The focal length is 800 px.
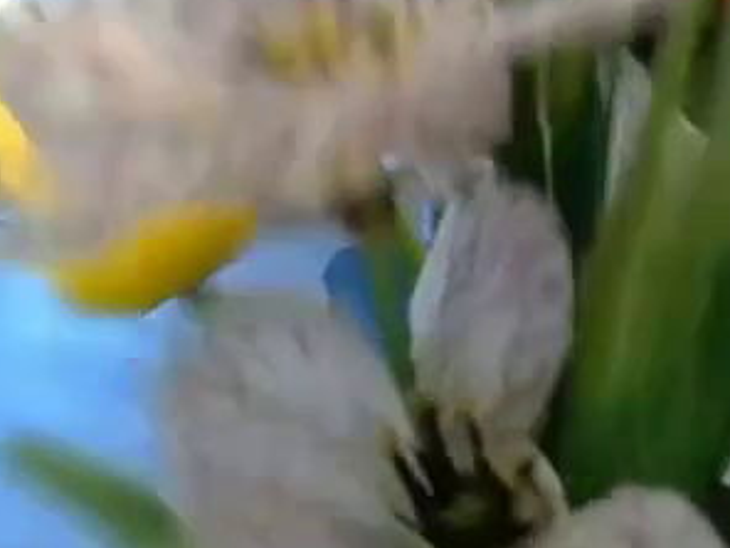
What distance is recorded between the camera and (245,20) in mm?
89

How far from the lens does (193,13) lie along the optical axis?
90 millimetres

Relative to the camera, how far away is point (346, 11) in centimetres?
8.7

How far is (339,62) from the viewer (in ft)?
0.288

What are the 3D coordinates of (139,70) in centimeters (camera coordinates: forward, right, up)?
(9.0, -2.4, 2.2)

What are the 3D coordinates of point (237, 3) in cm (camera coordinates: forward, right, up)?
(8.9, -1.3, 2.9)

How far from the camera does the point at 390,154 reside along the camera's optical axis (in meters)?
0.089

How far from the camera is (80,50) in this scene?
91mm

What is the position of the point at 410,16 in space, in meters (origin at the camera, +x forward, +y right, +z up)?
(0.087, 0.005, 0.028)

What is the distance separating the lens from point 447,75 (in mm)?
87

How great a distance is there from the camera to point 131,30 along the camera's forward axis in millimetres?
90

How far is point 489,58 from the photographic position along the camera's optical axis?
0.086 meters
